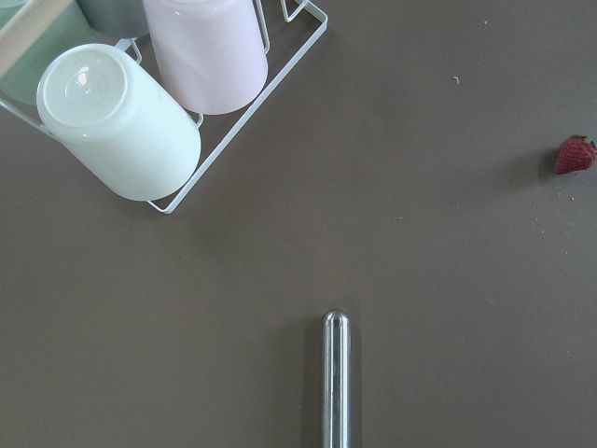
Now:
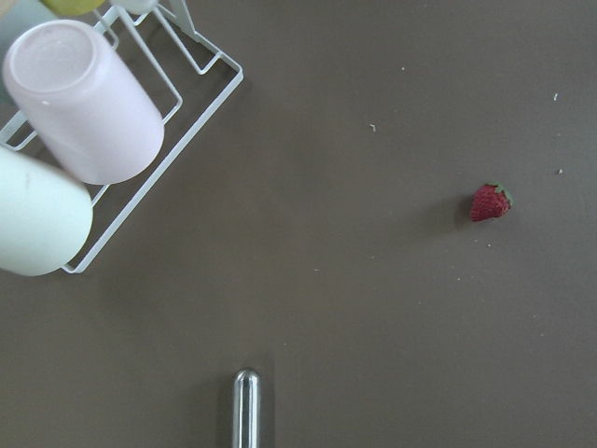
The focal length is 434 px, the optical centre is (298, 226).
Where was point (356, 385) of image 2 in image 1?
[439, 334]
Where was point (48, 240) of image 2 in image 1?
[166, 161]
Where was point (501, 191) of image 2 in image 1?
[590, 142]
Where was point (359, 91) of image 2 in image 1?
[442, 44]
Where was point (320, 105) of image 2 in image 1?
[403, 56]
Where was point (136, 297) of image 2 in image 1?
[221, 240]
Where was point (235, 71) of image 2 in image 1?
[319, 21]
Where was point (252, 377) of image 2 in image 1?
[342, 317]
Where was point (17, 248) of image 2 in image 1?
[140, 164]
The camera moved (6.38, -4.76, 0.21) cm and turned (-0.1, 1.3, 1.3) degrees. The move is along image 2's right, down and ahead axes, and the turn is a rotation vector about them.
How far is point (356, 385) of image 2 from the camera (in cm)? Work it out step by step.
Match in image 1: (439, 334)
Lens distortion: small
With the camera's turn undone = (439, 334) rotated by (0.1, -1.3, -1.3) degrees = (431, 329)
Parallax in x = 431 - 356 = 75 px
Pixels from centre = 431 - 298 = 133 px
Depth = (focal length * move right - pixels from centre * move ahead) / parallax = (434 * 6.38 - 133 * 0.21) / 75 = (2768.92 - 27.93) / 75 = 2740.99 / 75 = 36.5 cm
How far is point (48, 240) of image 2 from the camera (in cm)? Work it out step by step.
Match in image 1: (166, 161)
Lens distortion: small
With the camera's turn undone = (166, 161) rotated by (0.1, -1.3, -1.3) degrees = (154, 163)
Parallax in x = 154 - 48 = 106 px
Pixels from centre = 154 - 298 = -144 px
Depth = (focal length * move right - pixels from centre * move ahead) / parallax = (434 * 6.38 - (-144) * 0.21) / 106 = (2768.92 - (-30.24)) / 106 = 2799.16 / 106 = 26.4 cm
